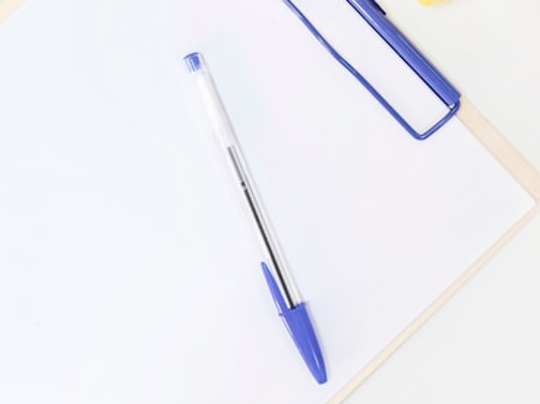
Please tell me the depth of the blue ballpoint pen as seen from the camera.
Answer:
577 millimeters
How long does the blue ballpoint pen measure from end to end?
Answer:
148 millimeters
